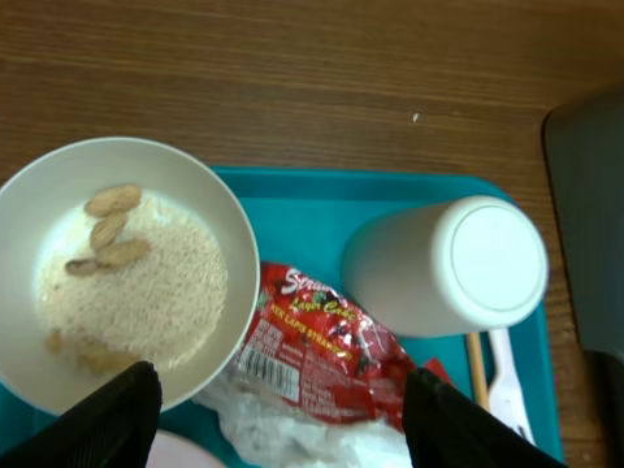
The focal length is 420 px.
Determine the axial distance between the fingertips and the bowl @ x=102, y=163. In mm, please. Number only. 122
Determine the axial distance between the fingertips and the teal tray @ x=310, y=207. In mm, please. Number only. 163
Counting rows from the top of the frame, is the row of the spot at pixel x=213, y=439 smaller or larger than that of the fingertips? Larger
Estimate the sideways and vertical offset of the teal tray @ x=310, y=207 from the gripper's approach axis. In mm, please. right 16 and down 24
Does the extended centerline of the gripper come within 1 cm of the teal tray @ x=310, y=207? No
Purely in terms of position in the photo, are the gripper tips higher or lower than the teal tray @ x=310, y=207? Lower
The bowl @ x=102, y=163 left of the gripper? Yes
